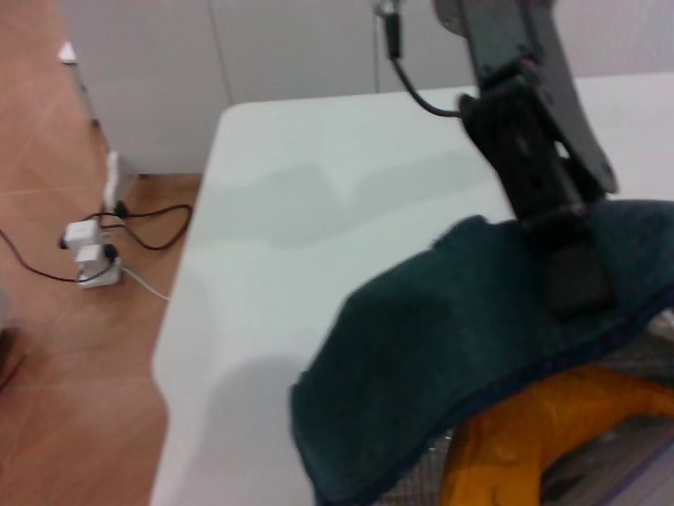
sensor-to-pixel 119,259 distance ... 1.61 m
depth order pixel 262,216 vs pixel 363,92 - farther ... pixel 363,92
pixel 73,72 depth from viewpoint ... 2.06 m
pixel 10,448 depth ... 1.28 m
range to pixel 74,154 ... 2.05 m
